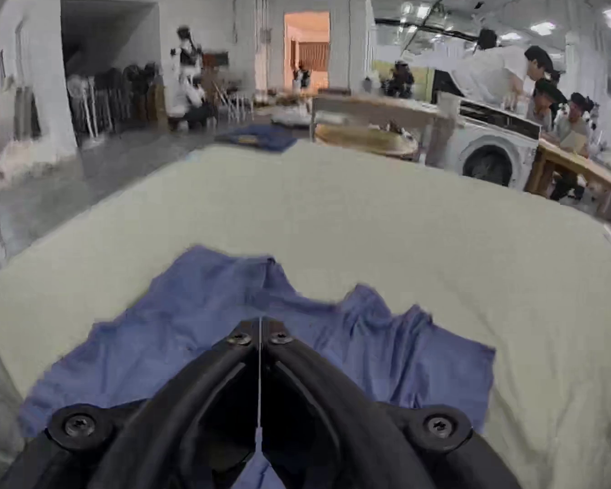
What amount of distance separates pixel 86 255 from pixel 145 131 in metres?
3.873

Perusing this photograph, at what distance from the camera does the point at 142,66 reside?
3256 millimetres

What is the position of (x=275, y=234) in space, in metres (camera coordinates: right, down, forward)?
(-0.051, -0.016, 0.441)

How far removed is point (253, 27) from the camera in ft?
13.498

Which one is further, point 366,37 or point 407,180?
point 366,37

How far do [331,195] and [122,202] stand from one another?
1.563ft

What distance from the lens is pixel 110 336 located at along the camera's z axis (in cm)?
24.5

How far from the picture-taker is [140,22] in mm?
2699

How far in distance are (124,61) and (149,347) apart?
224.53 inches

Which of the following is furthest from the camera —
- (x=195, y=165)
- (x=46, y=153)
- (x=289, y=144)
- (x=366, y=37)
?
(x=366, y=37)

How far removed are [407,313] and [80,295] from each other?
18.21 inches

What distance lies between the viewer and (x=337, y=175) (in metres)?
0.662

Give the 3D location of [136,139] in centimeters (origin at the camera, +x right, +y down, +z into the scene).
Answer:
(-229.5, -140.7, 280.0)

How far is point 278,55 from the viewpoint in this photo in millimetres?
4957

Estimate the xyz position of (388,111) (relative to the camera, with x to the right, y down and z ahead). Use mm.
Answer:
(510, -734, 1321)

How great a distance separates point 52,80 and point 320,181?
371.5cm

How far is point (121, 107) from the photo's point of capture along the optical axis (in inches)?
122.41

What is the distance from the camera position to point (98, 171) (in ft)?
6.570

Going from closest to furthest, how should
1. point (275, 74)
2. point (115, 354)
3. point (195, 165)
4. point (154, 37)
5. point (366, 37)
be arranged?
point (115, 354)
point (195, 165)
point (154, 37)
point (366, 37)
point (275, 74)

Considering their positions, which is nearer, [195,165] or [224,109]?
[195,165]

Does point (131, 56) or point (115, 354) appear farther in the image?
point (131, 56)

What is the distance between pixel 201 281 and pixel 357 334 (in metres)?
0.217

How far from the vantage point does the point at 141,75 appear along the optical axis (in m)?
2.865
